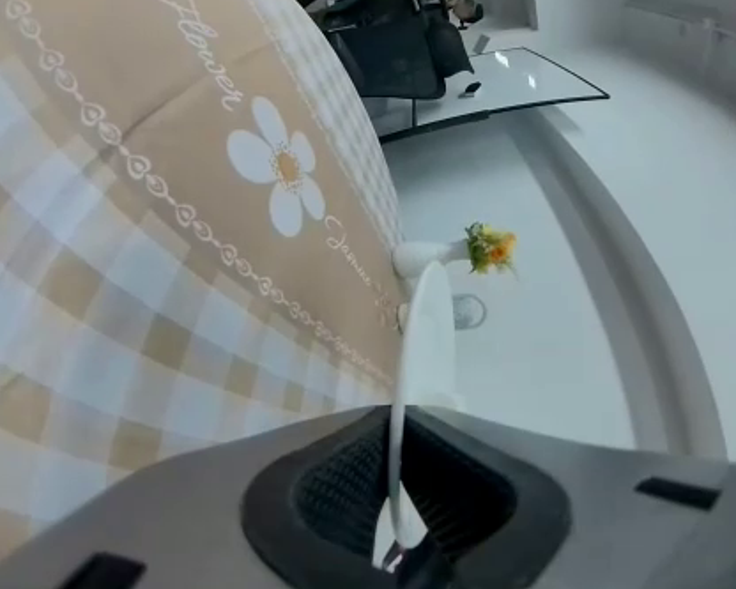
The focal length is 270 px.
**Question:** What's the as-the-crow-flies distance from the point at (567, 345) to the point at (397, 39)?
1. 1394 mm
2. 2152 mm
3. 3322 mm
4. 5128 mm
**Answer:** 1. 1394 mm

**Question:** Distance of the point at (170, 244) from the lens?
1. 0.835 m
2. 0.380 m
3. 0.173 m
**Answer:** 3. 0.173 m

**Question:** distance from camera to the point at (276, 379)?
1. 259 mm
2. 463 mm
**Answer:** 1. 259 mm

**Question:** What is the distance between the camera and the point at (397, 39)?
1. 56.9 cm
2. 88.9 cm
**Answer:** 2. 88.9 cm

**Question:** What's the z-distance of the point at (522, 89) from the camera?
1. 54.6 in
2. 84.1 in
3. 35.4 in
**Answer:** 3. 35.4 in

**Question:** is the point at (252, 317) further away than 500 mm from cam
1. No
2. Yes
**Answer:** 1. No

